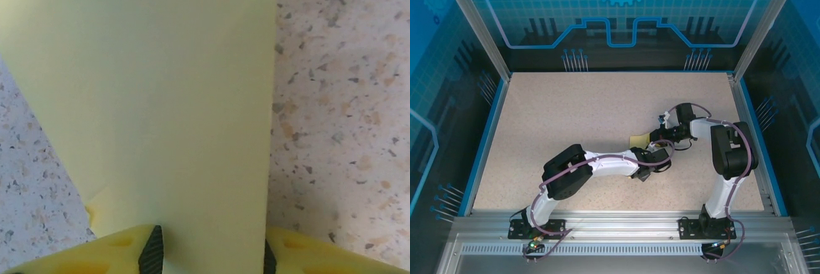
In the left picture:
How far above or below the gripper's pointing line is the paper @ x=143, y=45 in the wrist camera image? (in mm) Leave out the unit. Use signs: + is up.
+47

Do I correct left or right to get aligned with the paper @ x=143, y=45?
left

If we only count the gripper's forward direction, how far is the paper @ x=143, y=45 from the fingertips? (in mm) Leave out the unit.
34

